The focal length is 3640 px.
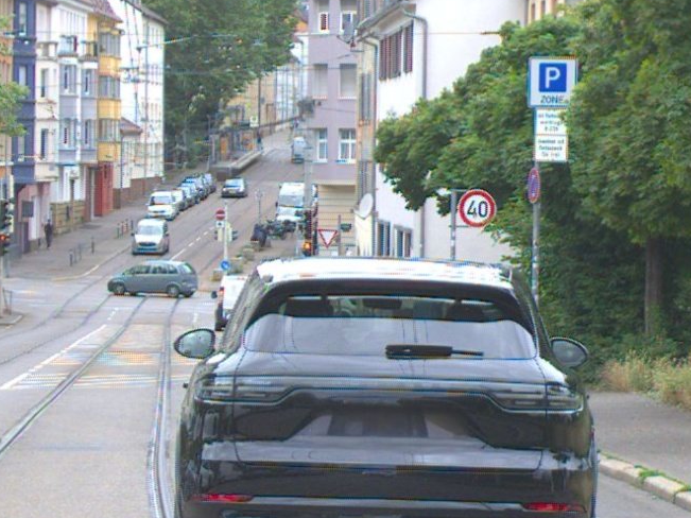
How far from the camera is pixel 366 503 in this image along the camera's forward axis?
16.0 meters

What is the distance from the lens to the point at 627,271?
171ft

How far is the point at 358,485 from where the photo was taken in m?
15.9

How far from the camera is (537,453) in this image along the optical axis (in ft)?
52.6

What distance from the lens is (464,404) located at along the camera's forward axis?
16.0m

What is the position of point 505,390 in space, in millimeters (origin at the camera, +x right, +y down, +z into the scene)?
(707, 574, 16023)

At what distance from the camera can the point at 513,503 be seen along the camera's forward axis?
16.0m

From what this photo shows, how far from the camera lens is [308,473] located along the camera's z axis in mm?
16020

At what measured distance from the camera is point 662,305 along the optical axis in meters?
51.4

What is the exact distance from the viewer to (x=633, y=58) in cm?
4055
